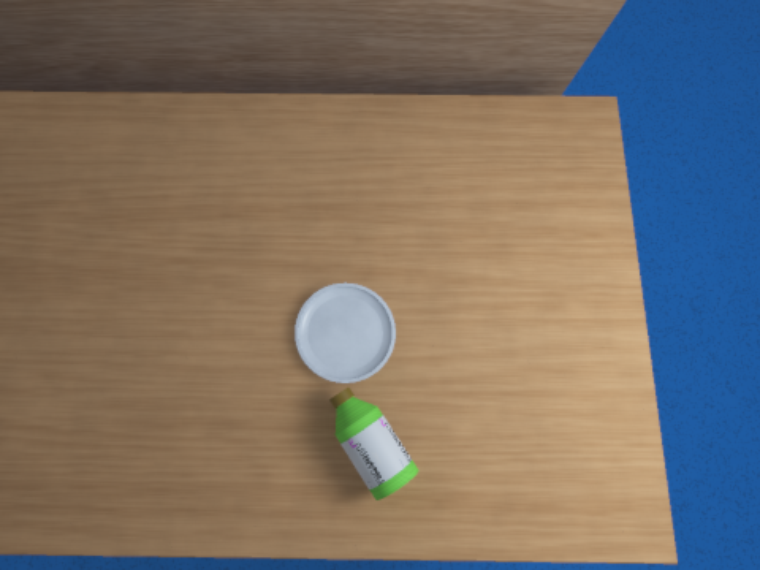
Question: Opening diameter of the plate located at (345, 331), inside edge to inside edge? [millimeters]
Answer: roughly 126 millimeters

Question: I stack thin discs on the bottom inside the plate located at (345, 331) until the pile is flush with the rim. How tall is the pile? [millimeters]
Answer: roughly 9 millimeters

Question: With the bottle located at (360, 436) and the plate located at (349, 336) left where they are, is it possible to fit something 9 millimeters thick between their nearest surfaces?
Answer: yes

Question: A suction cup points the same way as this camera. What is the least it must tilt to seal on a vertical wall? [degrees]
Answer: roughly 76°

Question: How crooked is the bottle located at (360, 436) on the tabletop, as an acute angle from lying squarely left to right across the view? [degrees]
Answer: roughly 56°

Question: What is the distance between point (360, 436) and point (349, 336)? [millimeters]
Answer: roughly 142 millimeters

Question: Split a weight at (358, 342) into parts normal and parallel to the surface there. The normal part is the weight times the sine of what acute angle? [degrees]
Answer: roughly 90°

